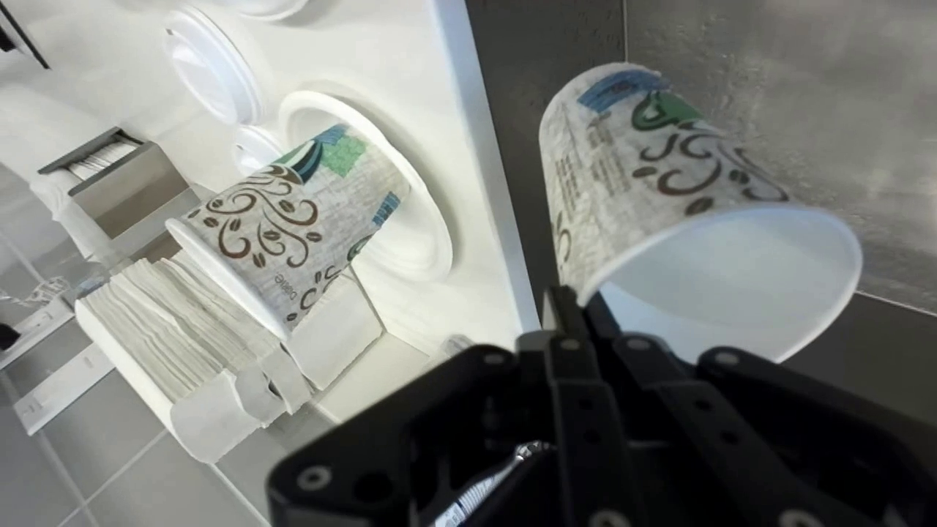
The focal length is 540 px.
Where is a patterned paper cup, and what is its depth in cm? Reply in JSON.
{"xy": [720, 266], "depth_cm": 19.6}
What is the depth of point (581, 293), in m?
0.15
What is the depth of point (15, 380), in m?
0.66
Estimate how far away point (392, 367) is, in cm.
53.2
